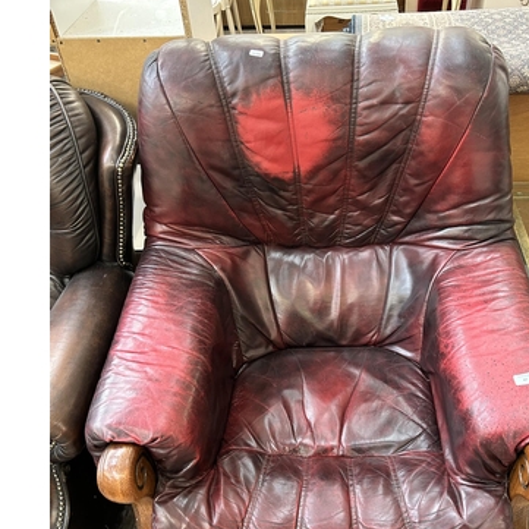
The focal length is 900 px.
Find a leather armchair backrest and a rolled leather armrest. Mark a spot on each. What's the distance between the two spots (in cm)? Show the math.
Leather armchair backrest: at (328, 175), depth ≈ 188.6 cm
Rolled leather armrest: at (169, 367), depth ≈ 171.6 cm
Offset across the image ≈ 49.9 cm
Depth offset = 188.6 − 171.6 = 17.0 cm
Straight-line distance = √(offset across the image² + depth offset²) = √(49.9² + 17.0²) = 52.7 cm
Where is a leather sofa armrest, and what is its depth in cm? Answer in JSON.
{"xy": [493, 364], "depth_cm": 169.8}
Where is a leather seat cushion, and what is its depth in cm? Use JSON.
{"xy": [333, 479], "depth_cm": 173.1}
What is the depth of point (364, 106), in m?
1.828
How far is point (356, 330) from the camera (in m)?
2.018
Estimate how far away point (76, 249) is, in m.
1.931
